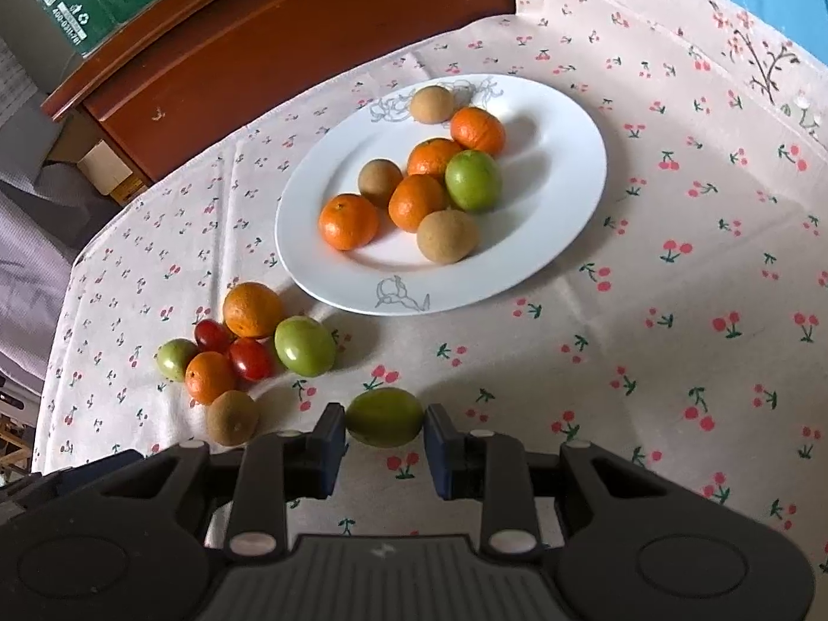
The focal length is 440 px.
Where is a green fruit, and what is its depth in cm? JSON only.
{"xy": [385, 417], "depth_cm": 13.9}
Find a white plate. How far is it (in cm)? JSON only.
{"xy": [554, 244], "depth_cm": 19.1}
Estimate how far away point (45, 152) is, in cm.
48.7
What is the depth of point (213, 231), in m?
0.334
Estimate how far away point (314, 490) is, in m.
0.097
